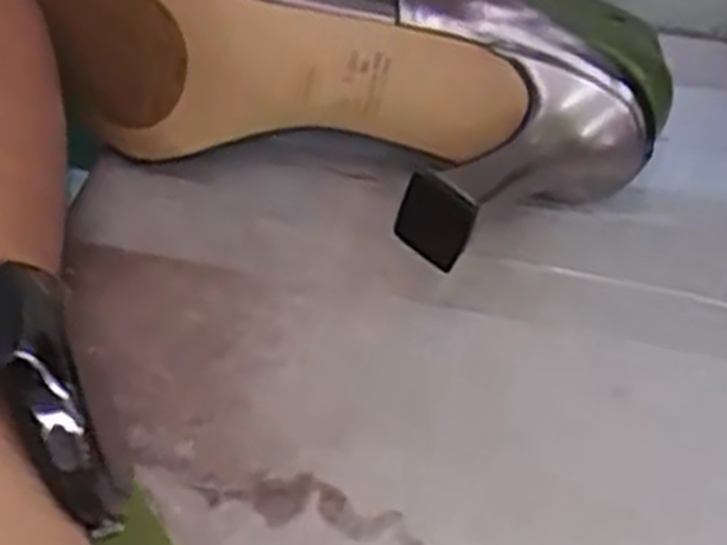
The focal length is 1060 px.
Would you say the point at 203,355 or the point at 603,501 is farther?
the point at 203,355

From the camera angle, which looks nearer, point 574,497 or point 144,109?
point 574,497

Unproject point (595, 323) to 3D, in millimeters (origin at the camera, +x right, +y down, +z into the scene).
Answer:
(71, 16, 324)

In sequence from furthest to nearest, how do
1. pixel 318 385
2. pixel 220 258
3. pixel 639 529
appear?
1. pixel 220 258
2. pixel 318 385
3. pixel 639 529

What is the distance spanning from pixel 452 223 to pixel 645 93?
0.307ft

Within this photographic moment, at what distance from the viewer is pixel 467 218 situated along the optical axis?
0.28 metres

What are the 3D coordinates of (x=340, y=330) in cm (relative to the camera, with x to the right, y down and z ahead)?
(-0.7, 1.8, 32.7)

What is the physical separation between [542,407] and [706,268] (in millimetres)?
81

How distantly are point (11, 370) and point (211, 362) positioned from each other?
14.4 cm

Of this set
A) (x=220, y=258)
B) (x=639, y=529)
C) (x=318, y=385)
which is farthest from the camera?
(x=220, y=258)

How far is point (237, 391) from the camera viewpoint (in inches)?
12.16

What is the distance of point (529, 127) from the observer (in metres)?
0.31

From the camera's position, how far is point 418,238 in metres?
0.30

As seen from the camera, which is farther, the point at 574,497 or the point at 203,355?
the point at 203,355

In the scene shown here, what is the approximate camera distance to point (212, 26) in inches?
12.81

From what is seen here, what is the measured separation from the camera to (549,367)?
0.31 metres

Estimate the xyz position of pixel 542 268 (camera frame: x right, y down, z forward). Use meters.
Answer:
(0.057, -0.001, 0.341)

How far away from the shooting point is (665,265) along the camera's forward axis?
1.126ft

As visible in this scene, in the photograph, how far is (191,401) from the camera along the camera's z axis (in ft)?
1.00

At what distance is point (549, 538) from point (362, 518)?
4.9 cm

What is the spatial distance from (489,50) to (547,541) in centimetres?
15.1

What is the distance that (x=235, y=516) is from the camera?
0.917 ft

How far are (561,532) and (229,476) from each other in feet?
0.29
